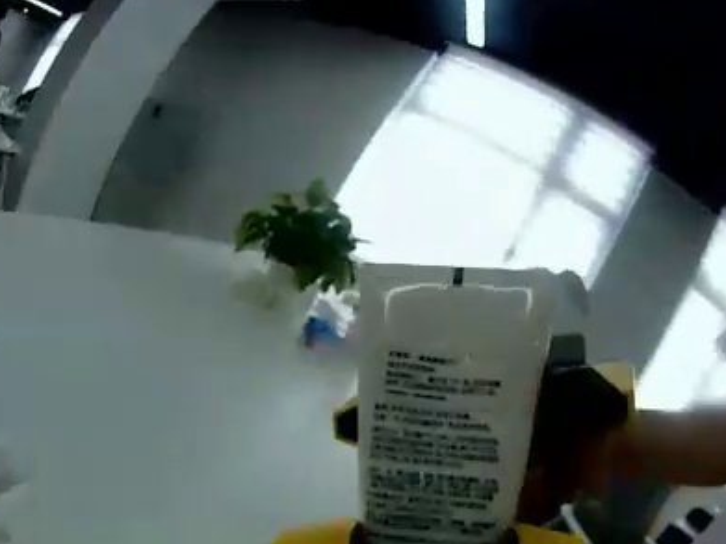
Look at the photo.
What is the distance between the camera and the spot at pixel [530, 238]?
234.8 cm
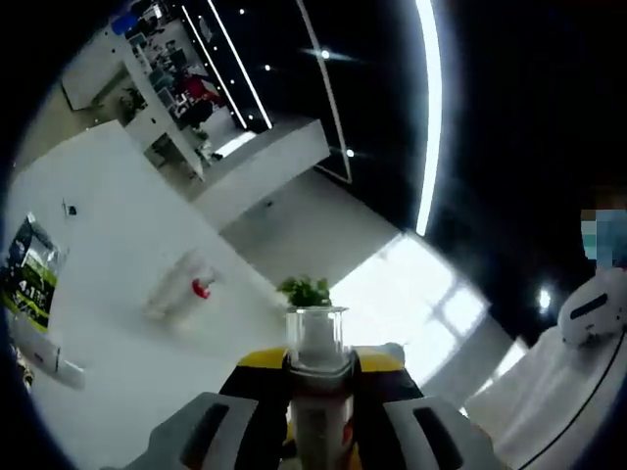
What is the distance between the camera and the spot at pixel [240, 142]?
481.2 cm
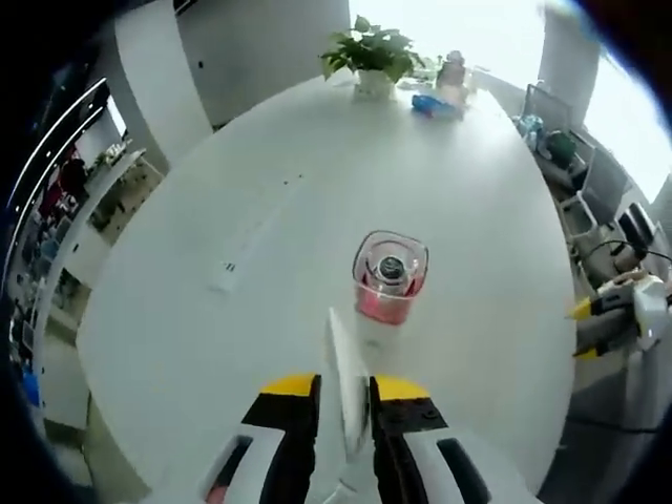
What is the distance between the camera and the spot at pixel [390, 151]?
44.8 cm
